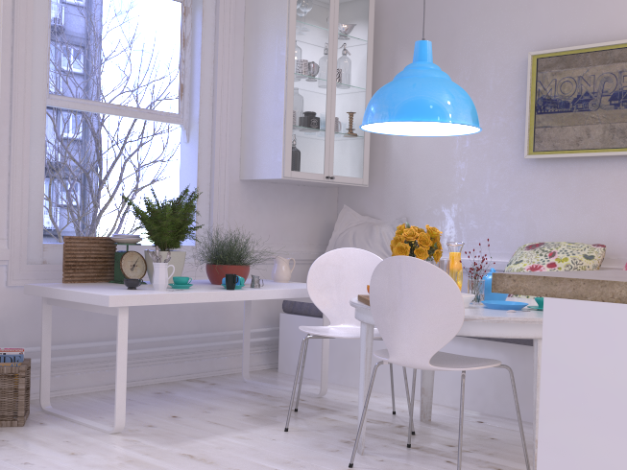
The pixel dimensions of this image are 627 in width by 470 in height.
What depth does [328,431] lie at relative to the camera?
12.8 ft

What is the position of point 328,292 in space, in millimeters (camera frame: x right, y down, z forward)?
(78, 290, 4318)

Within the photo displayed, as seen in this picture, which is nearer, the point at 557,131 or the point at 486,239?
the point at 557,131

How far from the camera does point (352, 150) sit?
5.67 metres

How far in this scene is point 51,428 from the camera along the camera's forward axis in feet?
12.5

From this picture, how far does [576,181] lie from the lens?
489 cm

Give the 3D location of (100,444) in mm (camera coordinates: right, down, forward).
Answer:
(-890, 877, 3553)

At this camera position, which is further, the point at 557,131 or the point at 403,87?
the point at 557,131

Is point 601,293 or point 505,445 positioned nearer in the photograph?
point 601,293

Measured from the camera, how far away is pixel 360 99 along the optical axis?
225 inches

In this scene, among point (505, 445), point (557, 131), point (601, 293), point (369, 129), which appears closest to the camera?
point (601, 293)

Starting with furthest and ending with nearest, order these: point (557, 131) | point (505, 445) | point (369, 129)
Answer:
1. point (557, 131)
2. point (369, 129)
3. point (505, 445)

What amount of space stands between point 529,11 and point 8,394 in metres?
3.61

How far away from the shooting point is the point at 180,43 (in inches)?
209

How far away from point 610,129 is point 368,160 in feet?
5.49

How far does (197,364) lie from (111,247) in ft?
3.72

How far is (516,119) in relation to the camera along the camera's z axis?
5168 mm

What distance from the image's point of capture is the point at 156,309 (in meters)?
5.04

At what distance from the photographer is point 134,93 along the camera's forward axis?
199 inches

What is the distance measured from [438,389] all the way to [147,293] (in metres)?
1.75

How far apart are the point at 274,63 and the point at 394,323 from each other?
2587mm

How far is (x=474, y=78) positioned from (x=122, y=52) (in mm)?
2165

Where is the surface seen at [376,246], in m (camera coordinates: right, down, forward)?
(0.43, 0.07, 5.74)
